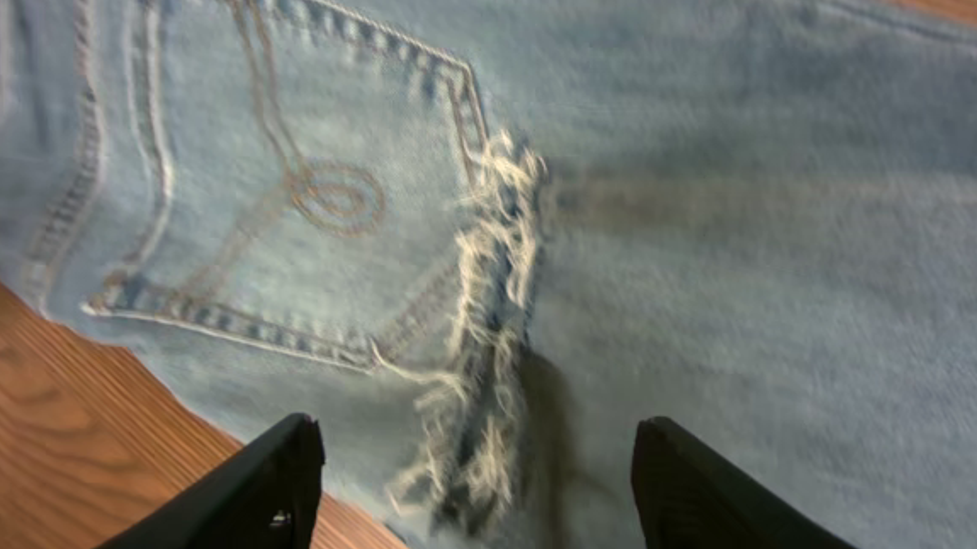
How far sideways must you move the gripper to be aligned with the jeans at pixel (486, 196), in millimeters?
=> right 3
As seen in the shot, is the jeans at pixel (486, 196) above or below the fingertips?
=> above
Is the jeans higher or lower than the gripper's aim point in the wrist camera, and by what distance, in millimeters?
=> up 4
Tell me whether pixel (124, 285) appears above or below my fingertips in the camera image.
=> above
